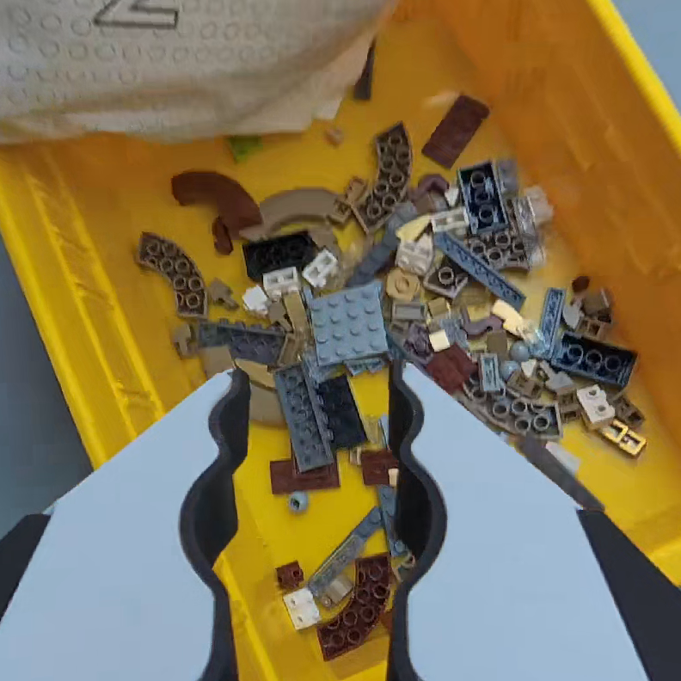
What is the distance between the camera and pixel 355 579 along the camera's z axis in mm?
299

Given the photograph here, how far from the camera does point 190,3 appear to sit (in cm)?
24.2

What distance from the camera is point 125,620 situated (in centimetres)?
7.4

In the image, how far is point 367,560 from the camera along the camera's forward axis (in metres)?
0.295

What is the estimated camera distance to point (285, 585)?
0.297 meters

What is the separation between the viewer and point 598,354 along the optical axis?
0.974ft

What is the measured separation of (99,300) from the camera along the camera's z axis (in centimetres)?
28.6

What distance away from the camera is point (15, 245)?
0.820ft

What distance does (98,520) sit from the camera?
0.294 feet
